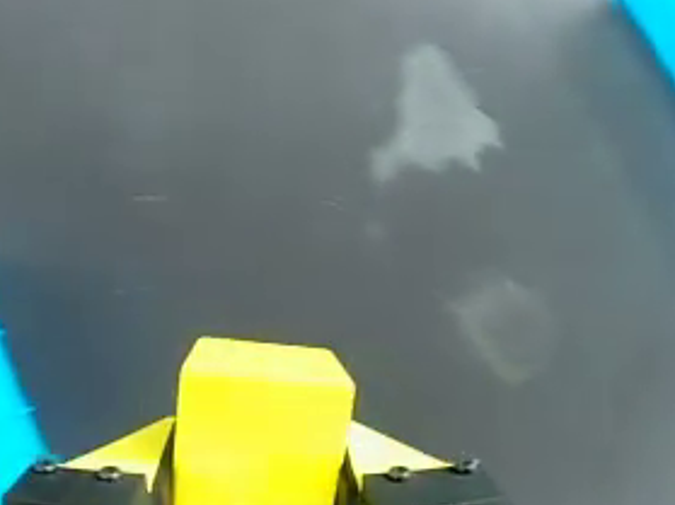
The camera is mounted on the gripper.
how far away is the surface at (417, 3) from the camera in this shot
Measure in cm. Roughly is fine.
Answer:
Roughly 24 cm from the viewpoint.
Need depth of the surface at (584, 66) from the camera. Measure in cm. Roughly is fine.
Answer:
25 cm.
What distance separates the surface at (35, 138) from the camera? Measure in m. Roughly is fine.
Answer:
It's roughly 0.19 m from the lens.
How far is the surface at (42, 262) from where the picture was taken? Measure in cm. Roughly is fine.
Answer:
18 cm from the camera.
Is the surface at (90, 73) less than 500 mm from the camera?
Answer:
Yep.
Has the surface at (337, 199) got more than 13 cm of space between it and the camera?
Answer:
Yep.
